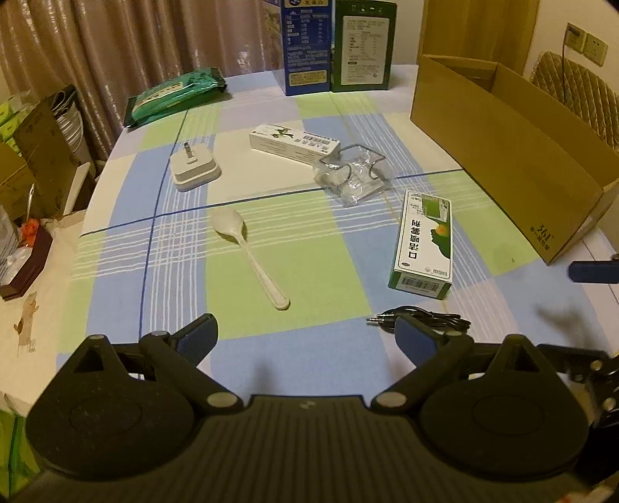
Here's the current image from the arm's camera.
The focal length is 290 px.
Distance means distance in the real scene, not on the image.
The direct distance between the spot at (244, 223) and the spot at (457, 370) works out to 25 cm.
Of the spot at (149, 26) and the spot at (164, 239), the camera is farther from the spot at (149, 26).
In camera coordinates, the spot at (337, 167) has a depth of 33 cm.
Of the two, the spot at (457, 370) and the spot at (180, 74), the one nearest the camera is the spot at (457, 370).
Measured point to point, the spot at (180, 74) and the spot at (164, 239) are 115 cm apart.
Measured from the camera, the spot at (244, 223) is 29 cm away.
